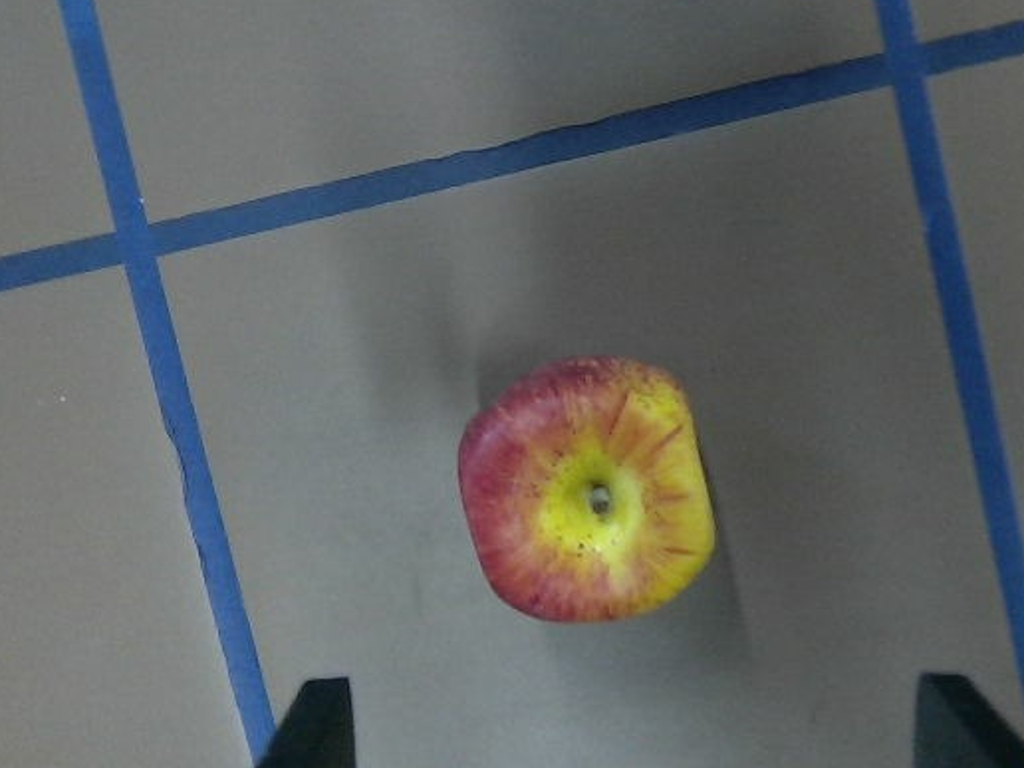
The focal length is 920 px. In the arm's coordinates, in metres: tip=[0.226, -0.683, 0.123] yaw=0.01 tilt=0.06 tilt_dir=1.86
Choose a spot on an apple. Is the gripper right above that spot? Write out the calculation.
Apple: at (590, 491)
Spot straight below the gripper: (622, 579)
Gap right in the image ≈ -0.008 m
Gap up in the image ≈ 0.021 m
Image right, in the arm's axes = (cos(yaw), sin(yaw)) = (cos(0.01), sin(0.01)) = (1.000, 0.010)
Image up, in the arm's axes = (-sin(yaw), cos(yaw)) = (-0.010, 1.000)
Move = gap right × image right + gap up × image up = -0.008 × (1.000, 0.010) + 0.021 × (-0.010, 1.000) = (-0.008, 0.021) m
New position = tip + move = (0.226, -0.683) + (-0.008, 0.021) = (0.218, -0.662) m
Distance to move = √((-0.008)² + 0.021²) = 0.022 m
Lined up (within 0.02 m)? 0.022 ≥ 0.02, so no
